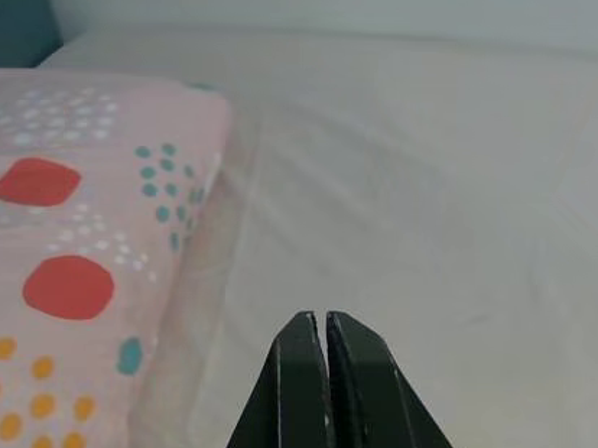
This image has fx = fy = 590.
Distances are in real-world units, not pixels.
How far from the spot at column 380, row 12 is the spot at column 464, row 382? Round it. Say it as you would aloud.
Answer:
Sixty centimetres.
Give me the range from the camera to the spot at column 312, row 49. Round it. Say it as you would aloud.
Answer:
Eighty-five centimetres.
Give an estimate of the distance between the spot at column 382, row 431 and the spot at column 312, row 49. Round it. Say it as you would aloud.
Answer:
Eighty-three centimetres.
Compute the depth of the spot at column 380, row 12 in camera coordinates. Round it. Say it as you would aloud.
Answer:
Eighty-seven centimetres.
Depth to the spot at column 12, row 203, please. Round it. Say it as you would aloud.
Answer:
Forty-four centimetres.
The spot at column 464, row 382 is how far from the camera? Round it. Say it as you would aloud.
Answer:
Forty-five centimetres.
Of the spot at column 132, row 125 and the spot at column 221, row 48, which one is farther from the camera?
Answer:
The spot at column 221, row 48.
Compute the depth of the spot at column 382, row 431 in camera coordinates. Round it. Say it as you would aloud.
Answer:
Seven centimetres.
